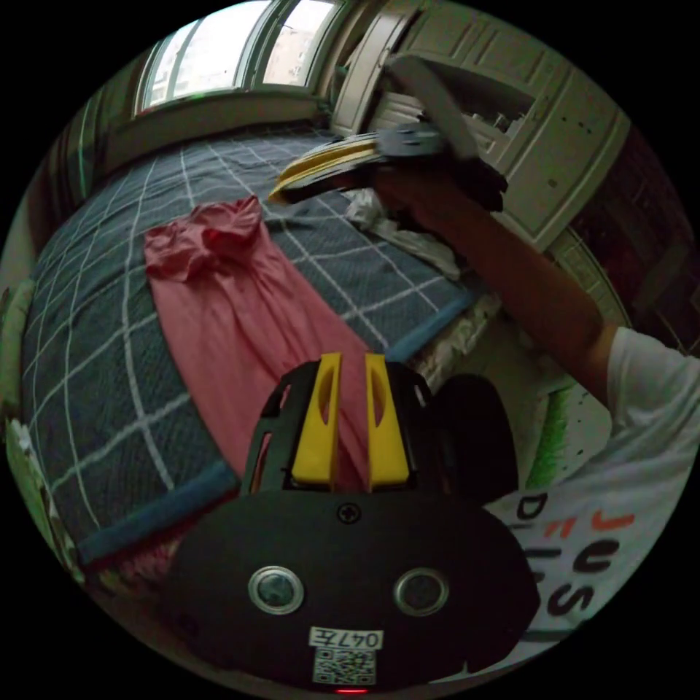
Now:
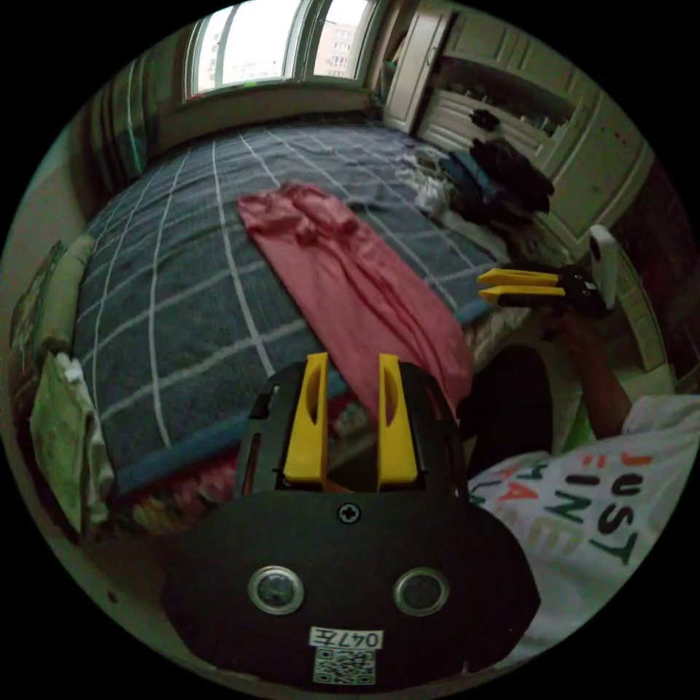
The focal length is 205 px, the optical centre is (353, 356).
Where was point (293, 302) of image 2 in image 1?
[177, 369]
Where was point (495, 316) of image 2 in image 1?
[440, 344]
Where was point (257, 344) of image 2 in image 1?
[144, 427]
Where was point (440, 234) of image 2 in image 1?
[372, 248]
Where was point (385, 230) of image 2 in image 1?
[302, 252]
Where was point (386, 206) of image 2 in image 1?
[310, 222]
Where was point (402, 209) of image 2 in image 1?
[329, 223]
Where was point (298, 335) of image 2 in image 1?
[182, 414]
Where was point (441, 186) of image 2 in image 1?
[378, 192]
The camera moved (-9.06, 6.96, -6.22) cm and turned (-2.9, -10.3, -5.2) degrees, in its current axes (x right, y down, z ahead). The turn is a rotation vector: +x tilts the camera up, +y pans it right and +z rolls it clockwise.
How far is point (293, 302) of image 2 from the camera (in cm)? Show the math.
In image 1: (177, 369)
Lens distortion: too large to triangulate
Estimated depth: about 30.7 cm
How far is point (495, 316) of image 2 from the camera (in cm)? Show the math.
In image 1: (440, 344)
Lens distortion: too large to triangulate
Estimated depth: about 40.8 cm
